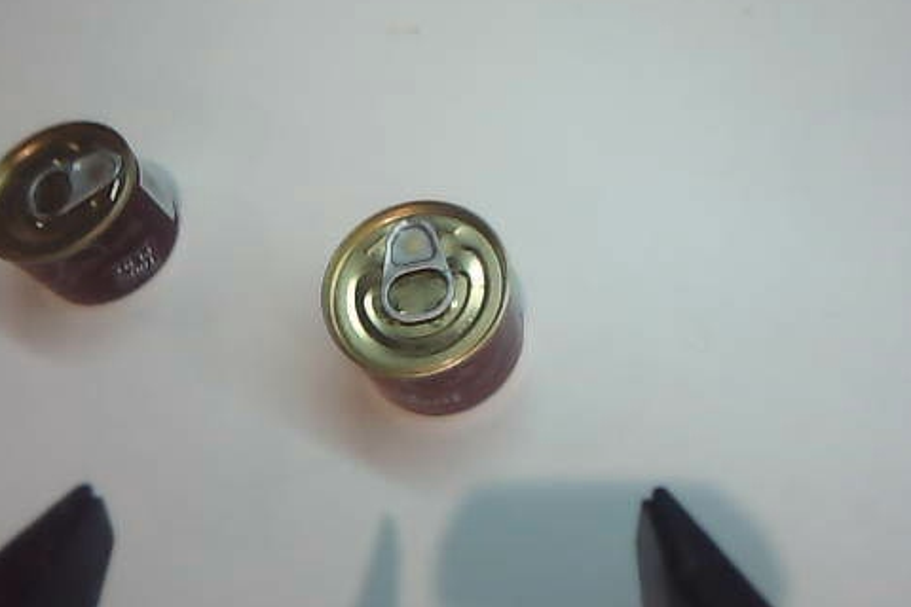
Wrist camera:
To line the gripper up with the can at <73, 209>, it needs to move 12.0 cm to the left.
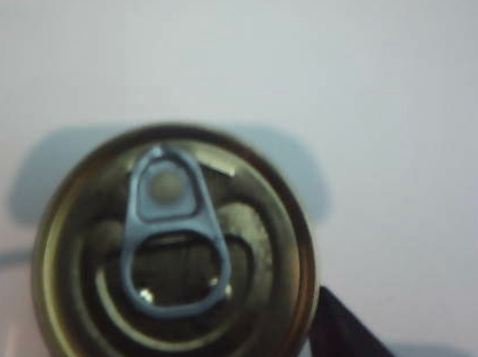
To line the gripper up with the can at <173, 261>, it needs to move 1.0 cm to the right.
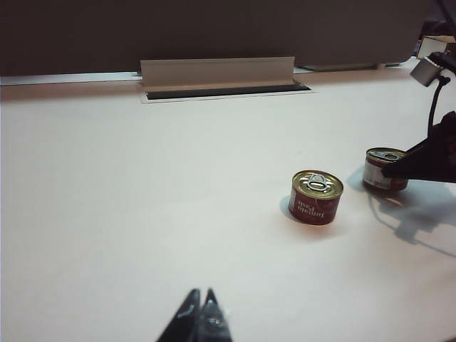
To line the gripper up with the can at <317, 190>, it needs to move 9.4 cm to the right.
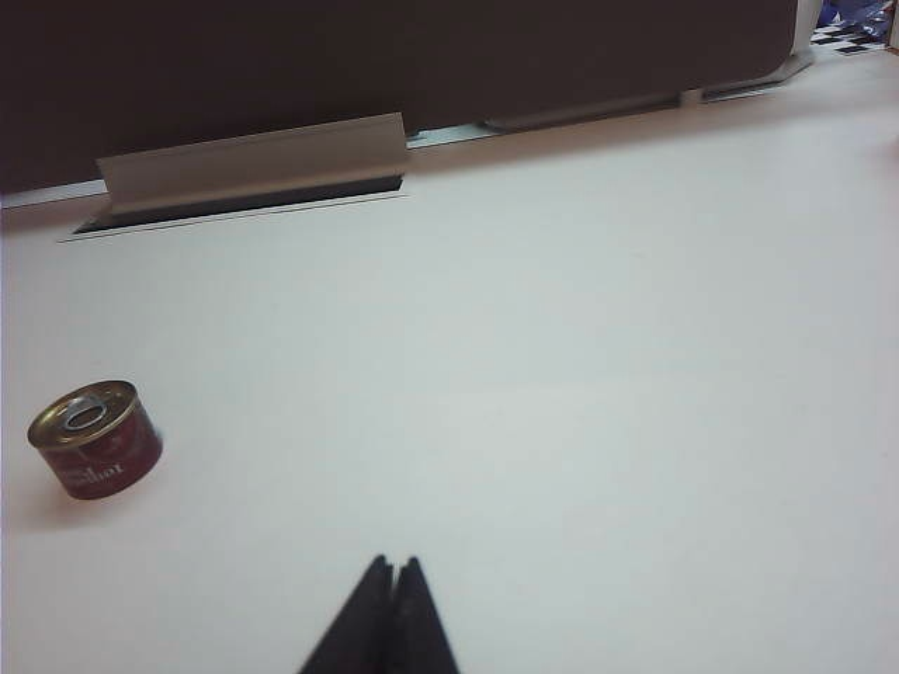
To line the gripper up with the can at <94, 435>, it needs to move 17.5 cm to the left.
